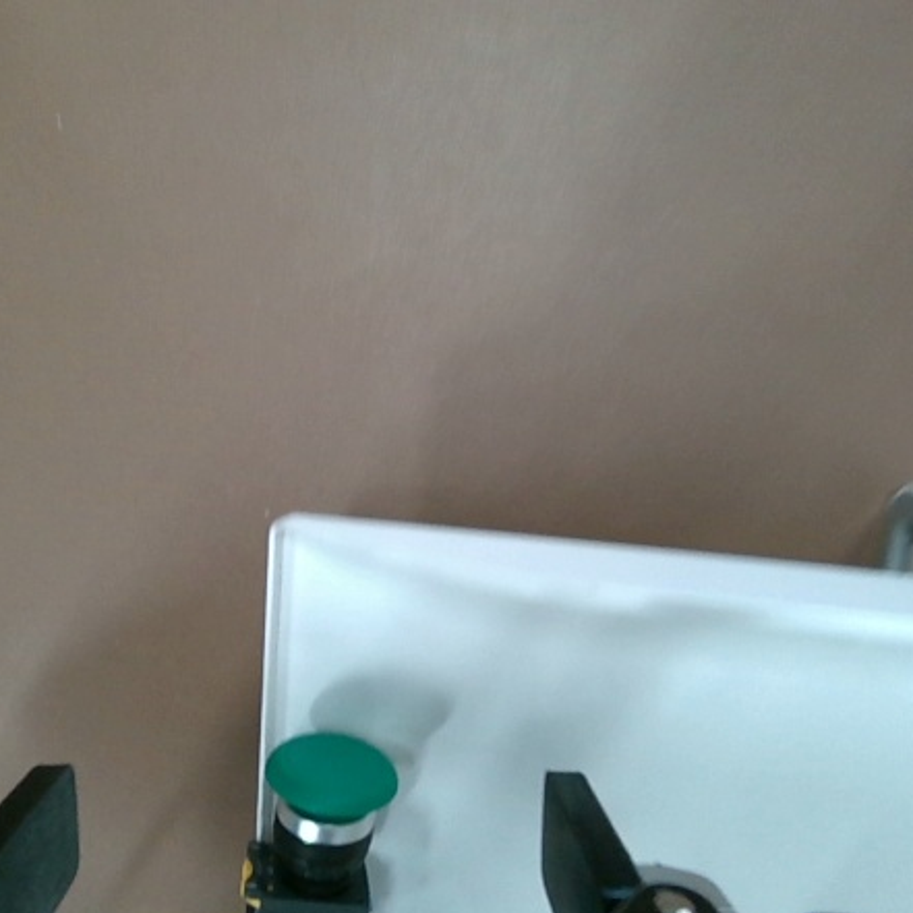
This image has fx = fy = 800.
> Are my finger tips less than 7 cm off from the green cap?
no
